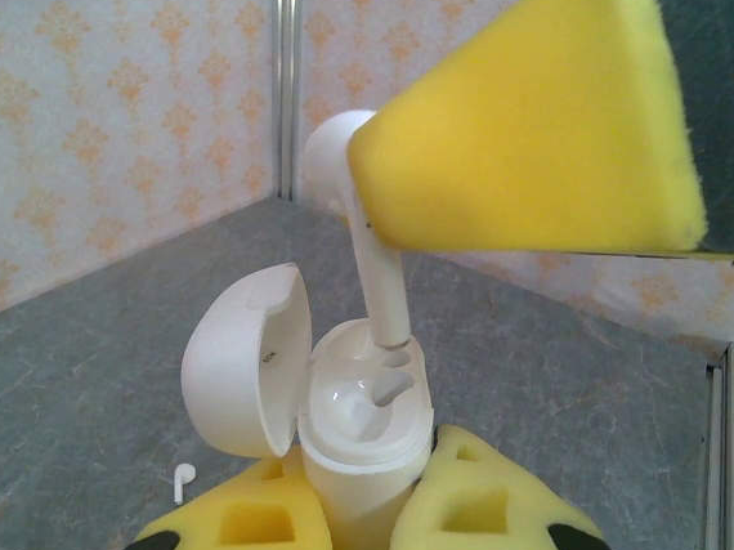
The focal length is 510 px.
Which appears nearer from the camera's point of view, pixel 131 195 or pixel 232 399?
pixel 232 399

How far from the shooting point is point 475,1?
0.653 m

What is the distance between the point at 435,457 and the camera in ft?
0.251

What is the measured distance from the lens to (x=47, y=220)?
0.594 metres

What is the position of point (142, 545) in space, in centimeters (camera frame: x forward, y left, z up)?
(5.8, 2.6, -3.2)

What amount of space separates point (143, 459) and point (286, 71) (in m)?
0.633

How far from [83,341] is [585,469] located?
20.53 inches

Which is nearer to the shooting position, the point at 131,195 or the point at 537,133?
the point at 537,133

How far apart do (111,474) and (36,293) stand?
30.9cm

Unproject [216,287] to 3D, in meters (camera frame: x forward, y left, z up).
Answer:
(0.649, 0.193, -0.017)

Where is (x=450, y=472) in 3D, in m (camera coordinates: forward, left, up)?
(0.072, -0.012, -0.028)

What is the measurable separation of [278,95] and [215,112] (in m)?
0.128

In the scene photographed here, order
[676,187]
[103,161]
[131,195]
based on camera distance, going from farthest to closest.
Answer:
[131,195] → [103,161] → [676,187]

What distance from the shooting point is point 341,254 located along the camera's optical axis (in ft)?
2.470

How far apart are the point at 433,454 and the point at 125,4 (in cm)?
68.4

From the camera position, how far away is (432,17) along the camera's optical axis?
2.261 ft

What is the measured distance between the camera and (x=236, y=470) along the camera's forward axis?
1.380 ft

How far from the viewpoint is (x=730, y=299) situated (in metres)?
0.635

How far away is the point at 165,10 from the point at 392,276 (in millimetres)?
703

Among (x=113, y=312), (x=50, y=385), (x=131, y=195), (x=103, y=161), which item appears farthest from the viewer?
(x=131, y=195)

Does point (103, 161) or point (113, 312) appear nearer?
point (113, 312)

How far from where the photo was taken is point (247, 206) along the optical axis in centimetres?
86.6

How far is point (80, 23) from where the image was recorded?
0.553 meters
